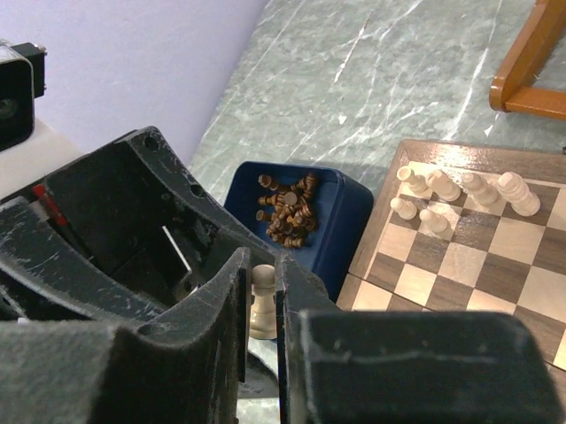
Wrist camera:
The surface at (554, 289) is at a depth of twenty-six centimetres.
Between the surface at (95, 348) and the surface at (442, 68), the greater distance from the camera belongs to the surface at (442, 68).
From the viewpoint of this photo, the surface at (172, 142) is seventy-two centimetres away.
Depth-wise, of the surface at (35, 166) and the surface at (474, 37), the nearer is the surface at (35, 166).
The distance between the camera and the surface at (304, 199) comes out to forty-seven centimetres.
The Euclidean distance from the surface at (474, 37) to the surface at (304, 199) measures twenty-five centimetres.
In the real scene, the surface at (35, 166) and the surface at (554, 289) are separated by thirty-one centimetres, point to point.
